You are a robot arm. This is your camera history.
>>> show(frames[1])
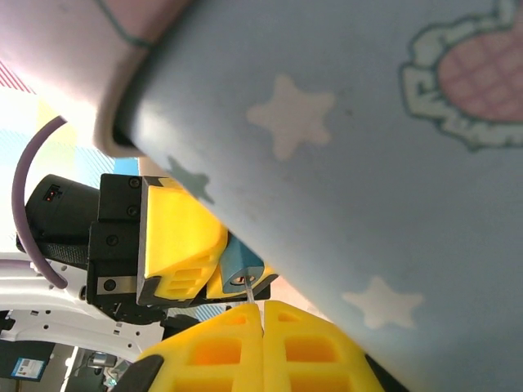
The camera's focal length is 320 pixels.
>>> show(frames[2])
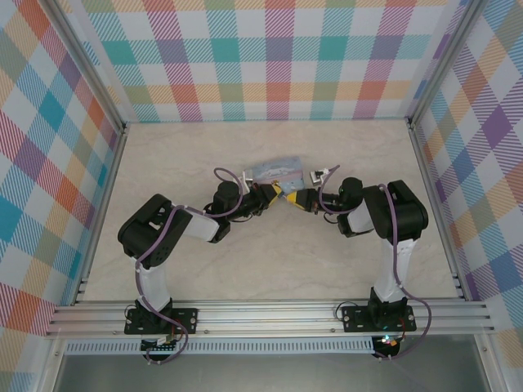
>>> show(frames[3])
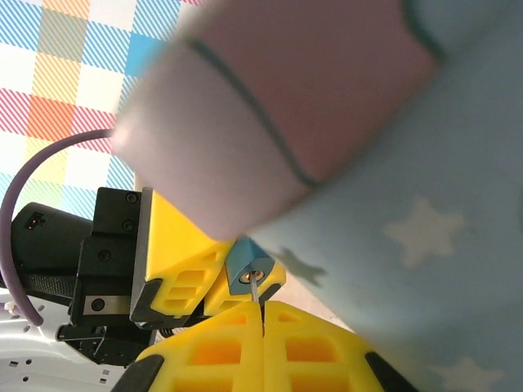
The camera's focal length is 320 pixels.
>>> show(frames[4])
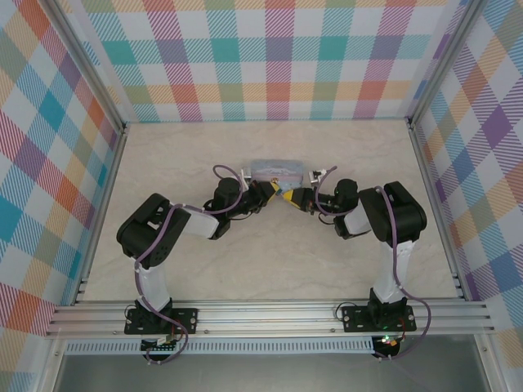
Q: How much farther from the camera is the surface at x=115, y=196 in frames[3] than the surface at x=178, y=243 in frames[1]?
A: 2.0 inches.
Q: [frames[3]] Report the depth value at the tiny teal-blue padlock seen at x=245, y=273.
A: 4.4 inches.
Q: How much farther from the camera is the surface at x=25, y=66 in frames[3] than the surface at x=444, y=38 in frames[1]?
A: 23.9 inches.
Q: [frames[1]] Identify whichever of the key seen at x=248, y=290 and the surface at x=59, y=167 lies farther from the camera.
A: The surface at x=59, y=167.
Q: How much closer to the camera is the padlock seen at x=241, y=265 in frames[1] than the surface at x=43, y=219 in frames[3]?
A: 4.2 inches.
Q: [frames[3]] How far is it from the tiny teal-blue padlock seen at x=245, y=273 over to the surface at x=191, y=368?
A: 2.0 inches.
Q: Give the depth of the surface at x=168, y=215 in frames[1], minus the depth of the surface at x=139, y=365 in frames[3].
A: 2.1 inches.
